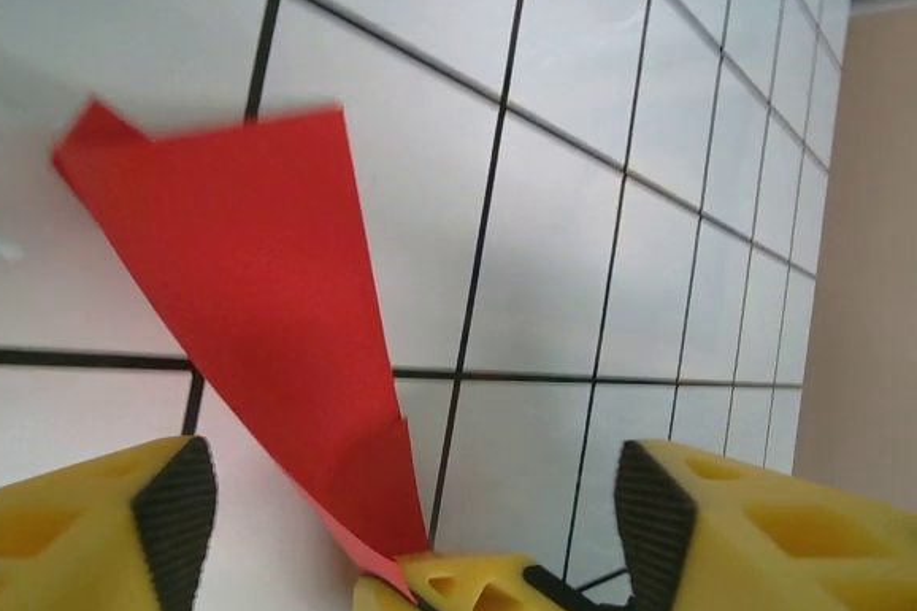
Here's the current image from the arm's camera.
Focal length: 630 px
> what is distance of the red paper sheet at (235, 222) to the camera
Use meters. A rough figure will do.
about 0.16 metres
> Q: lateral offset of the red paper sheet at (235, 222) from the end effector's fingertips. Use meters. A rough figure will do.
left: 0.05 metres
